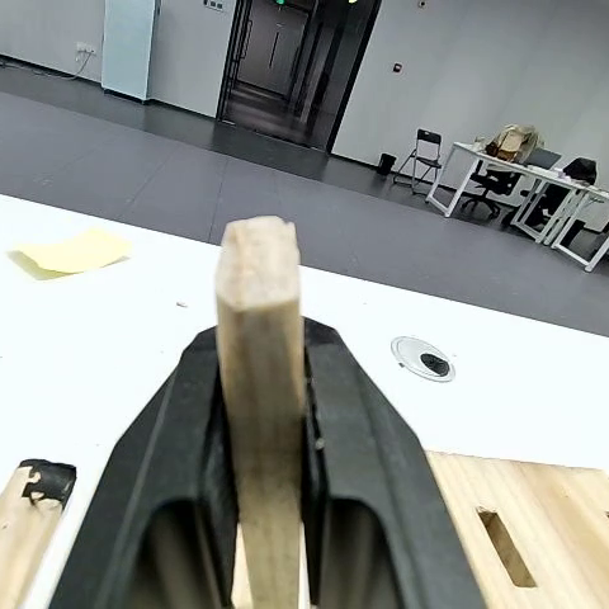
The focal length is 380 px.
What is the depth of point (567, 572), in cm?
16.8
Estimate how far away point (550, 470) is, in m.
0.219
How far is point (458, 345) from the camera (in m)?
0.392
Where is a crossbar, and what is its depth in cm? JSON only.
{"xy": [261, 292], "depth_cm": 5.8}
